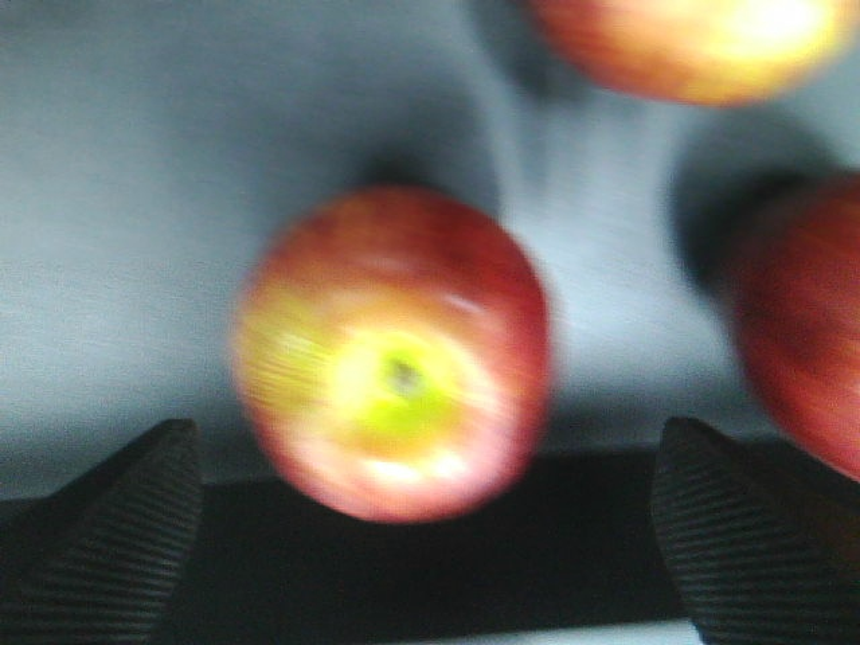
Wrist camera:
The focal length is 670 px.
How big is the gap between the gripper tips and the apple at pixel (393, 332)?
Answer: 1.0 inches from the fingertips.
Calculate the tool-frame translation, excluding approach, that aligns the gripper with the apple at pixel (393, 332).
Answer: Move 0.3 inches to the left and 0.8 inches up.
